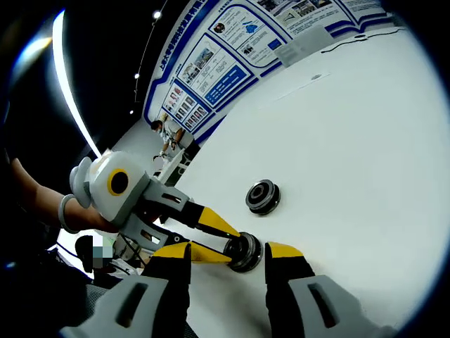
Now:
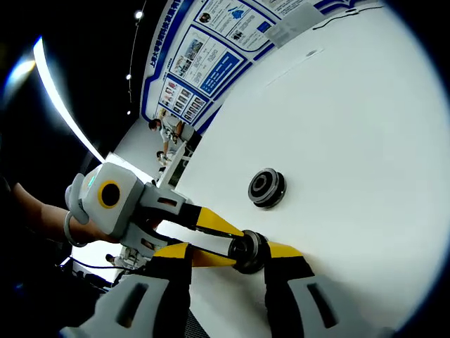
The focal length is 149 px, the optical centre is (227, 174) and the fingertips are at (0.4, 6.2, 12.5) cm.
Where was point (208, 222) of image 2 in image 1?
[209, 221]
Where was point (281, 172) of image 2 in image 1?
[277, 184]
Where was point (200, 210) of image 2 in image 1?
[203, 209]
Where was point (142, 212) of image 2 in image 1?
[144, 204]
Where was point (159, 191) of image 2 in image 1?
[164, 187]
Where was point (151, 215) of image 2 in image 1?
[153, 208]
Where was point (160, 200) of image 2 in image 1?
[164, 195]
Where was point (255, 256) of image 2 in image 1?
[249, 255]
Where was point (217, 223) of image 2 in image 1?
[218, 223]
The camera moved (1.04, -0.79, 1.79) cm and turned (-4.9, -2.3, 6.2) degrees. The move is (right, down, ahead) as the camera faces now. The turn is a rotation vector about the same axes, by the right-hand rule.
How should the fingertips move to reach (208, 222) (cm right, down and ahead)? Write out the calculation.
Match in image 1: (209, 221)
Lens distortion: small
With the camera's turn undone = (209, 221) rotated by (4.9, 2.3, -6.2) degrees = (220, 209)
Shift in y = 209 - 222 = -13 px
Pixels from centre = 209 - 174 = 35 px
Depth = (focal length * move down - pixels from centre * move ahead) / shift = (149 * (-0.79) - 35 * 1.79) / (-13) = (-117.71 - 62.65) / (-13) = -180.36 / (-13) = 13.9 cm
Right of the camera: about -1.9 cm
Down from the camera: about 4.7 cm
Offset = (right, down, depth) - fingertips = (-1.9, 4.7, 13.9) - (0.4, 6.2, 12.5) = (-2.3, -1.5, 1.4) cm
Between the fingers? maybe
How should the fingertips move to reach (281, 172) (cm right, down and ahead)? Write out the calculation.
Match in image 1: (277, 184)
Lens distortion: small
With the camera's turn undone = (277, 184) rotated by (4.9, 2.3, -6.2) degrees = (284, 165)
Shift in y = 165 - 172 = -7 px, too small to triangulate
Depth by eye: about 16.9 cm
Right of the camera: about 6.4 cm
Down from the camera: about -0.2 cm
Offset = (right, down, depth) - fingertips = (6.4, -0.2, 16.9) - (0.4, 6.2, 12.5) = (6.0, -6.4, 4.4) cm
Between the fingers? no
